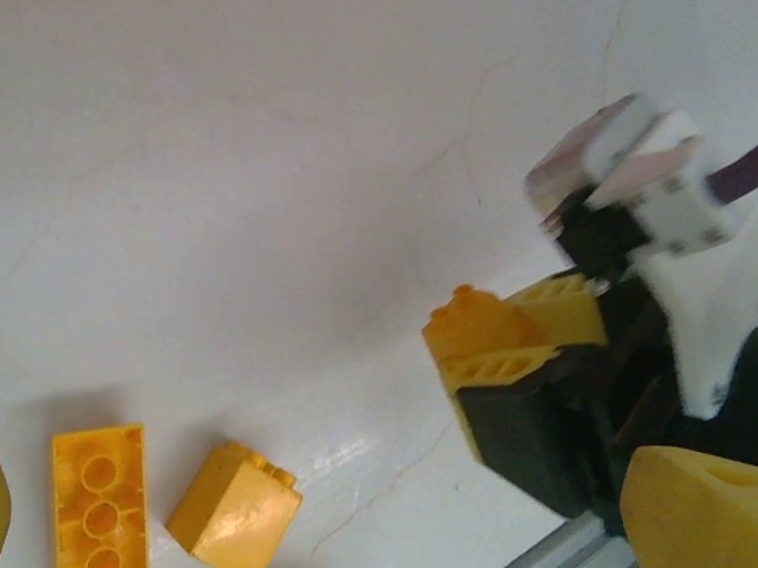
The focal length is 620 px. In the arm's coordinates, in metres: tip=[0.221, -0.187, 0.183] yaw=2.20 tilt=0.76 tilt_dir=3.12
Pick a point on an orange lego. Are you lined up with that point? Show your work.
Orange lego: at (102, 557)
Spot straight below the gripper: (98, 393)
Gap right in the image ≈ -0.001 m
Gap up in the image ≈ -0.055 m
Image right, in the arm's axes = (cos(yaw), sin(yaw)) = (cos(2.20), sin(2.20)) = (-0.589, 0.808)
Image up, in the arm's axes = (-sin(yaw), cos(yaw)) = (-0.808, -0.589)
Move = gap right × image right + gap up × image up = -0.001 × (-0.589, 0.808) + (-0.055) × (-0.808, -0.589) = (0.045, 0.032) m
New position = tip + move = (0.221, -0.187) + (0.045, 0.032) = (0.266, -0.155) m
Distance to move = √(0.045² + 0.032²) = 0.055 m
Lined up (within 0.02 m)? 0.055 ≥ 0.02, so no
